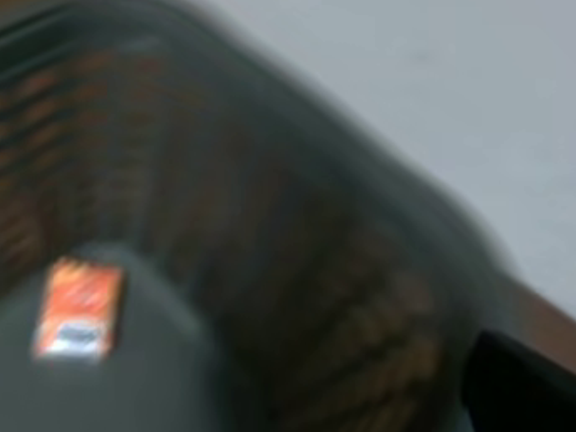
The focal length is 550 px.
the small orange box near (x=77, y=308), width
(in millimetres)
62
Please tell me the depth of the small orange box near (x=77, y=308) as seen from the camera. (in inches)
17.3
